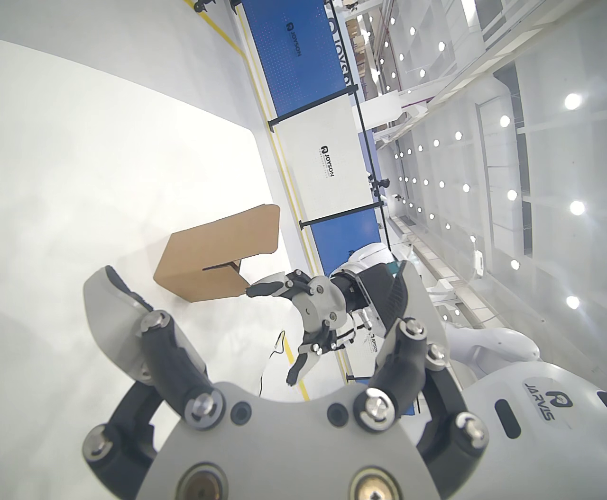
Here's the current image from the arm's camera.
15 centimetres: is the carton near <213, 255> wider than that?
No.
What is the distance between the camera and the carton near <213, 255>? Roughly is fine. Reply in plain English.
The carton near <213, 255> has a depth from the camera of 11 inches.
